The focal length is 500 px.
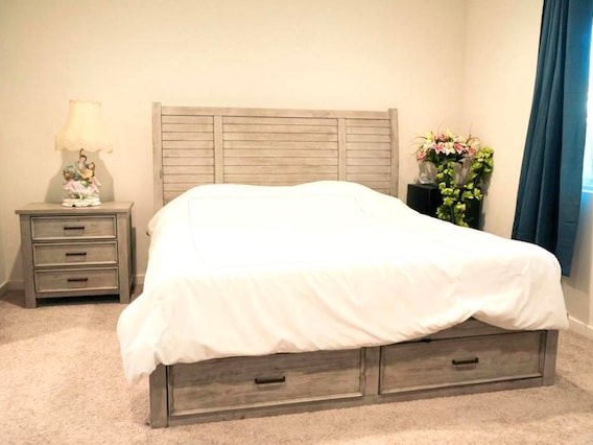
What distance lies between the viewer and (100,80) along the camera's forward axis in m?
3.67

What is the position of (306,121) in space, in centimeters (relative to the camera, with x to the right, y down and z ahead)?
(8, -77, 380)

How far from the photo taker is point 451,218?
12.5 ft

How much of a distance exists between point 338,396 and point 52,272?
88.6 inches

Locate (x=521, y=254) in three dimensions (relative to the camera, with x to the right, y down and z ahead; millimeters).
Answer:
(993, 140, 2213)

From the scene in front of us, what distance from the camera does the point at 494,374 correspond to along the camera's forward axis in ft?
7.43

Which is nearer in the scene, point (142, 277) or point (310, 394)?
point (310, 394)

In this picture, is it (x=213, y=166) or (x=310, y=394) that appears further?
(x=213, y=166)

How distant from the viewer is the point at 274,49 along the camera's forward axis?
385 cm

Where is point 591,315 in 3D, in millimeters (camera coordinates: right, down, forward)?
(1747, 553, 2971)

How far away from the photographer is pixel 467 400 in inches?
85.6

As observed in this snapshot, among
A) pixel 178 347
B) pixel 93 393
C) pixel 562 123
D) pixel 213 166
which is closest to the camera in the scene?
pixel 178 347

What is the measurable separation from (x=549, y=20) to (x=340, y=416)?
105 inches

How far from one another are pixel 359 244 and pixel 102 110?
2337mm

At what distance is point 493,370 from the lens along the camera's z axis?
2260 millimetres

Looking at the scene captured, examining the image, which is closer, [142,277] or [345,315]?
[345,315]

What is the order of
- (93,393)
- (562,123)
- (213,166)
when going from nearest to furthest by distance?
(93,393) < (562,123) < (213,166)

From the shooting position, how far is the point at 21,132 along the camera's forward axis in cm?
361

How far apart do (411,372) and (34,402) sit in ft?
5.27

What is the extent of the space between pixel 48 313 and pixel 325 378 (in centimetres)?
211

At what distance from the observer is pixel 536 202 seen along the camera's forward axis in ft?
10.4

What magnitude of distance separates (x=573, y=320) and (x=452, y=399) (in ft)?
4.58

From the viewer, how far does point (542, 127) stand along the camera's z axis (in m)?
3.11
